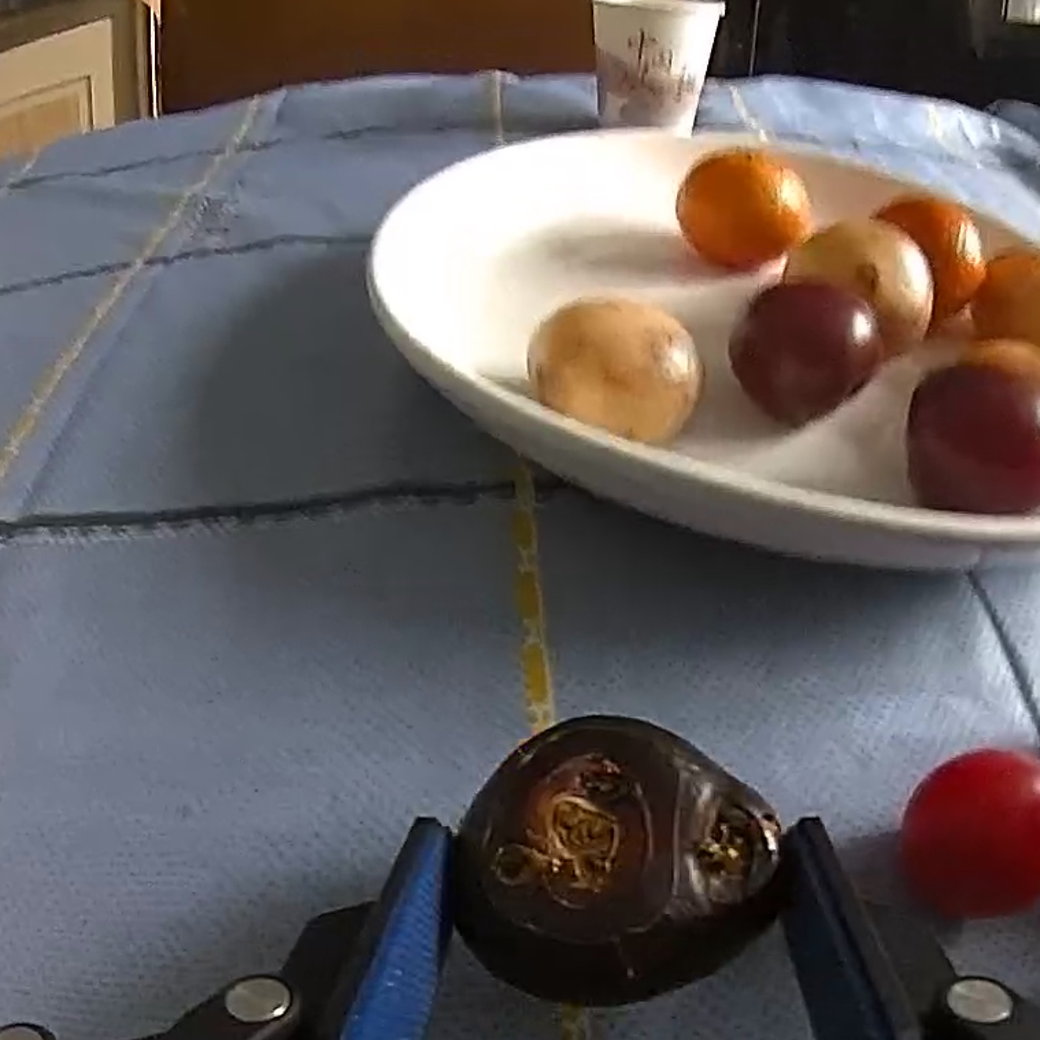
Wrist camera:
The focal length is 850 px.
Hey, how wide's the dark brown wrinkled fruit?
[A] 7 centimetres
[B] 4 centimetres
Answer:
B
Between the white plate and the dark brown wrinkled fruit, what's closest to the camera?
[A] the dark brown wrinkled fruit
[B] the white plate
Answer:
A
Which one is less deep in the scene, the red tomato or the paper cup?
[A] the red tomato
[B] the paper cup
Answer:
A
